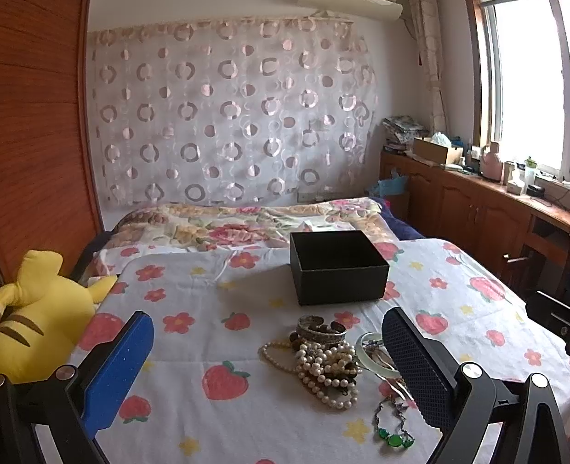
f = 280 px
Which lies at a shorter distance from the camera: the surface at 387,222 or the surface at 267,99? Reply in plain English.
Depth-wise, of the surface at 387,222 and the surface at 267,99, the nearer is the surface at 387,222.
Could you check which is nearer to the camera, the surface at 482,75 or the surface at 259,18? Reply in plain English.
Depth-wise, of the surface at 482,75 and the surface at 259,18, the nearer is the surface at 482,75.
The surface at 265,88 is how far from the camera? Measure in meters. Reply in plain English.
The distance from the camera to the surface at 265,88 comes out to 1.95 meters.
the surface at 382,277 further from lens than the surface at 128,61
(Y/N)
N
